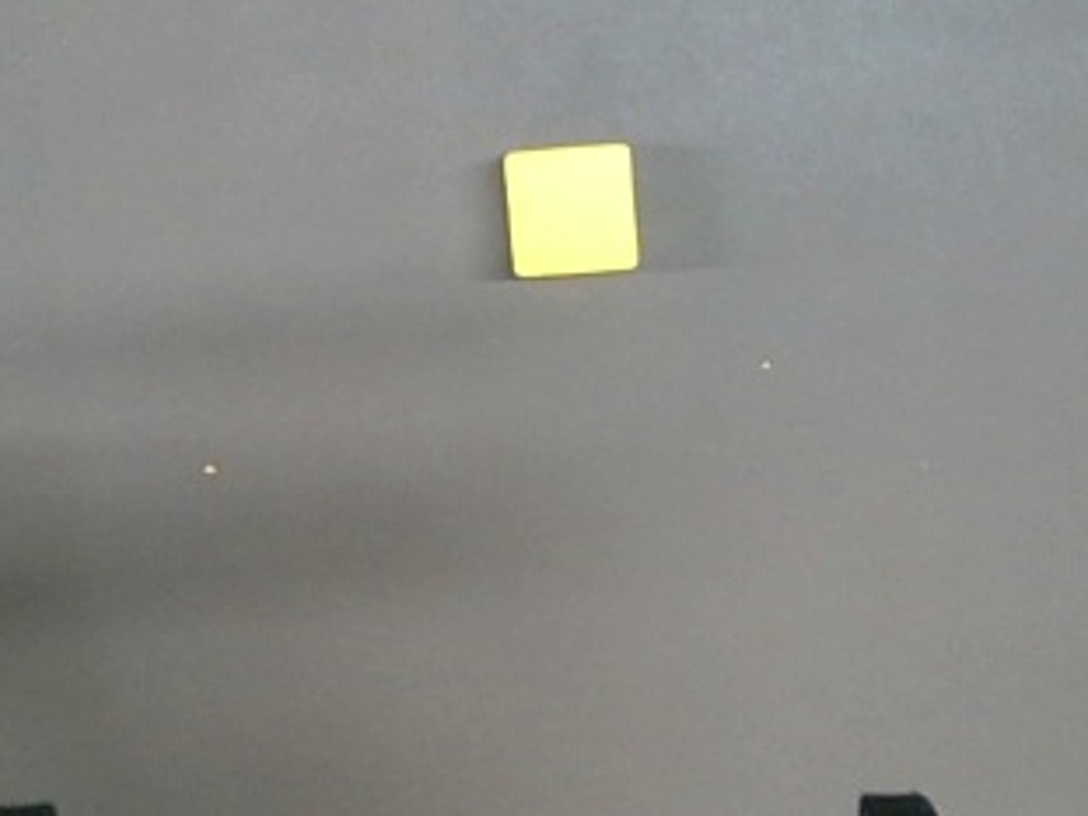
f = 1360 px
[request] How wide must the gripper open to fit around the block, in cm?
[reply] 4.9
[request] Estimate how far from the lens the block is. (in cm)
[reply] 53.1
